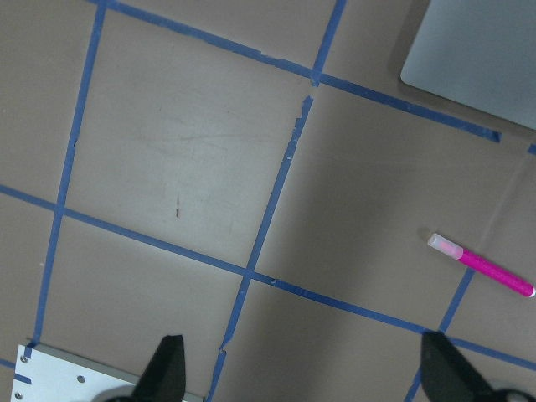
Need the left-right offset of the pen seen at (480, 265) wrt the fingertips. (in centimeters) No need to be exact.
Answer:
right by 22 cm
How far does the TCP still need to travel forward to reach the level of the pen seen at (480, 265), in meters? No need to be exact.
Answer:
0.27 m
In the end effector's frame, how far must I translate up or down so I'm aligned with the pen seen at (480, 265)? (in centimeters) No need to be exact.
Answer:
down by 4 cm
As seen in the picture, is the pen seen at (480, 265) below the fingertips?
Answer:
no
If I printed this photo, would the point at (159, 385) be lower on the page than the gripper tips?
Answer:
yes
